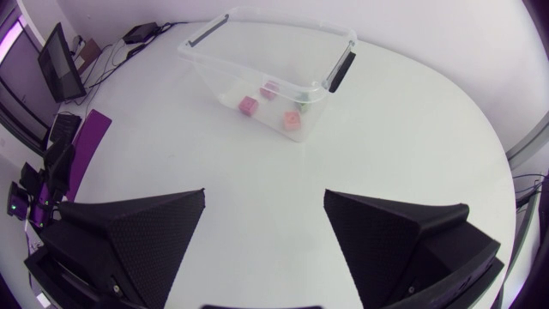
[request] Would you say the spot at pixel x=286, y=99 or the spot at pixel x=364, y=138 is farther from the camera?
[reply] The spot at pixel x=364, y=138.
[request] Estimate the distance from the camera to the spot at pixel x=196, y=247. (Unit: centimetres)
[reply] 31.0 cm.
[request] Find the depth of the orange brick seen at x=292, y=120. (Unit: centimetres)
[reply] 32.2 cm.
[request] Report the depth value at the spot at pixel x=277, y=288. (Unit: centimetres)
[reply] 26.1 cm.
